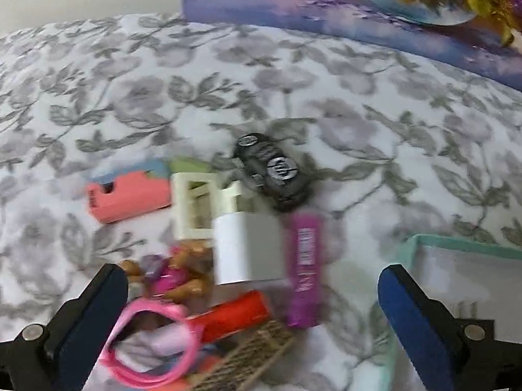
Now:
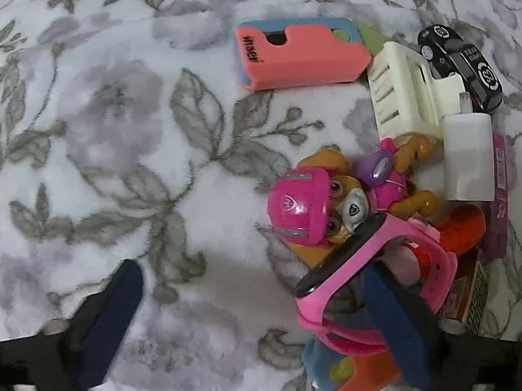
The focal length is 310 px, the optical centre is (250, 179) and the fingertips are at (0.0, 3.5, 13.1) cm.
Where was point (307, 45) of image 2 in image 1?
[128, 188]
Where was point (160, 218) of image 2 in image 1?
[54, 305]
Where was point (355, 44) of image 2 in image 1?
[160, 179]
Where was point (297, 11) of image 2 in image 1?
[132, 160]
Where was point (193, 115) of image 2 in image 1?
[71, 243]
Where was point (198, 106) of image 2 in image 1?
[74, 237]
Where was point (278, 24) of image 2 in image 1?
[113, 176]
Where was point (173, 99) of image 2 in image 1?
[62, 233]
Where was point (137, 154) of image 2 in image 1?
[43, 268]
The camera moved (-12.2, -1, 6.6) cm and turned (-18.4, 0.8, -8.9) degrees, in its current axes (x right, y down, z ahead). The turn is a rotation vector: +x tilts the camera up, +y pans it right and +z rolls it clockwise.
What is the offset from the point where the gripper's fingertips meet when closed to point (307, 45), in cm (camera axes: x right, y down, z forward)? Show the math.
Match in image 1: (128, 188)
Lens distortion: too large to triangulate
Depth ≈ 14.6 cm
Right of the camera ≈ 2.9 cm
Down from the camera ≈ -6.9 cm
From the fingertips = (right, down, depth) - fingertips = (2.9, -6.9, 14.6) - (0.0, 3.5, 13.1) = (2.9, -10.4, 1.5) cm
Between the fingers? no
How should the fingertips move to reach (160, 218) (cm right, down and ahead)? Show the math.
Match in image 1: (54, 305)
Lens distortion: too large to triangulate
Depth ≈ 14.0 cm
Right of the camera = (x - centre x) · depth / focal length = (160 - 250) · 14.0 / 310 = -4.1 cm
Down from the camera = (y - centre y) · depth / focal length = (218 - 179) · 14.0 / 310 = 1.8 cm
From the fingertips = (right, down, depth) - fingertips = (-4.1, 1.8, 14.0) - (0.0, 3.5, 13.1) = (-4.1, -1.7, 0.9) cm
Between the fingers? maybe
